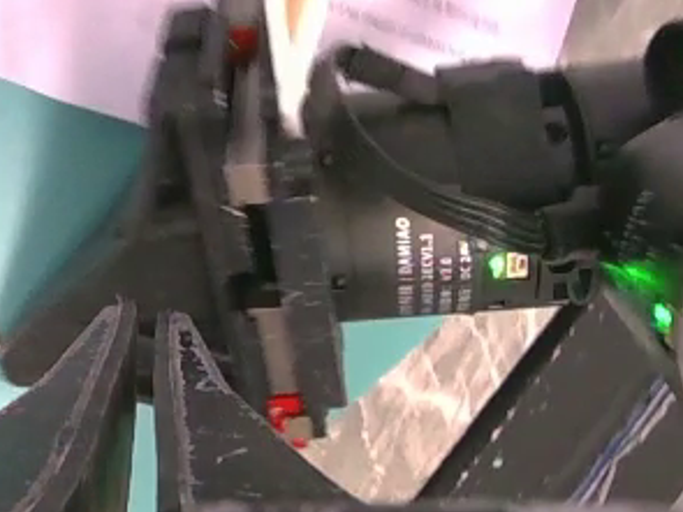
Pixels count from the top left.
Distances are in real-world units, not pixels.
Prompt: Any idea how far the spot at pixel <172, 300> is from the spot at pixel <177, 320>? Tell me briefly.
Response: Roughly 3.3 inches.

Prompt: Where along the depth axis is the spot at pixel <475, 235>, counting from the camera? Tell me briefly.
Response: Close to 7.9 inches.

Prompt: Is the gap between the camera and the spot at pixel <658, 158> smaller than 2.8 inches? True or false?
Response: False.

